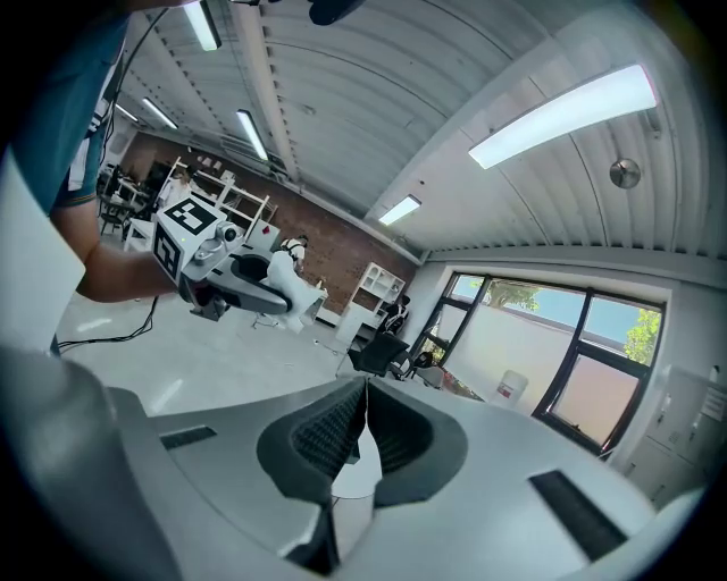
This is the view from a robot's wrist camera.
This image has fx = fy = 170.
Tell me the distance from the viewpoint to point 506,193.
1.48 meters.
At what distance from the camera does point 344,331 appear?
4.14 meters.
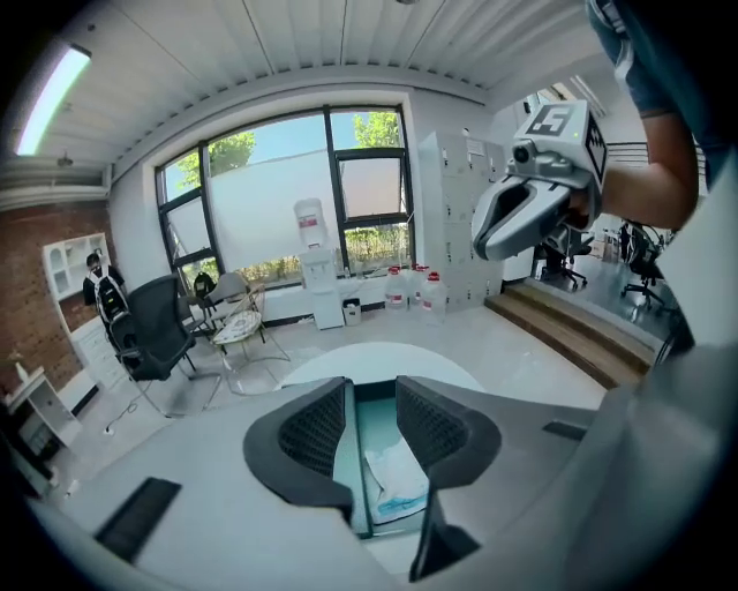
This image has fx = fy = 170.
Tell me the distance from the viewpoint to point 246,349.
1.74 meters.
At what distance from the camera does point 386,266 appear?
2.66 meters.
